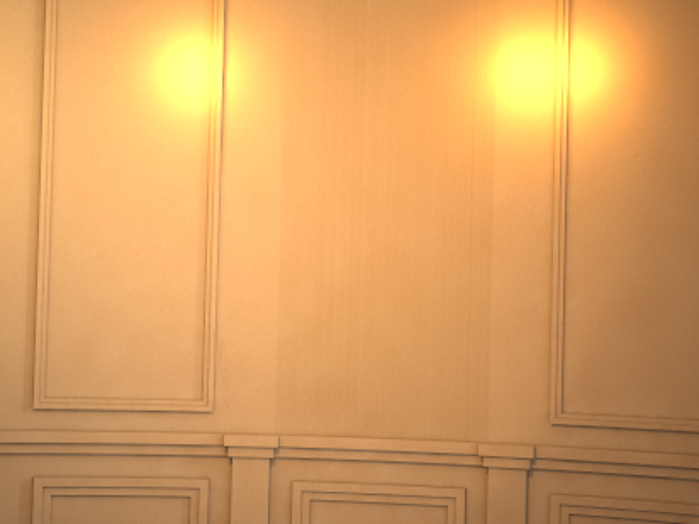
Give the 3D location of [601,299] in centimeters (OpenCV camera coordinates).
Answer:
(95, 14, 572)

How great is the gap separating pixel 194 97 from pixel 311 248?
2.51ft

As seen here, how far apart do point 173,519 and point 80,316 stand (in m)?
0.89

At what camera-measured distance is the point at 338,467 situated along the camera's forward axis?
595 cm

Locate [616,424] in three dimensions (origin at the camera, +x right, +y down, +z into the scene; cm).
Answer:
(100, 61, 565)

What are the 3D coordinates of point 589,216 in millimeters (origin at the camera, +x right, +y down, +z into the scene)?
(914, -174, 5753)

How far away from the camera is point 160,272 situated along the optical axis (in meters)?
5.98

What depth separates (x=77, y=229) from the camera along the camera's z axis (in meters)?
5.92

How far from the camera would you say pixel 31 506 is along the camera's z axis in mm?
5853

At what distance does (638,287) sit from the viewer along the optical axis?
5.67 meters

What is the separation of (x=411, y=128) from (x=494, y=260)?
0.62 m

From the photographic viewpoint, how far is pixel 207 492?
19.5ft

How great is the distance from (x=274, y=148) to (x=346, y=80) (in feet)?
1.30

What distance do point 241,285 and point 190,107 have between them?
2.43 ft

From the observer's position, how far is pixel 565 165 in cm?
578

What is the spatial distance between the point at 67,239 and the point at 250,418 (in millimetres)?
1011

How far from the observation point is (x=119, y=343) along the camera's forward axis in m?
5.94

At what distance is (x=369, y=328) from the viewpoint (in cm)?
596
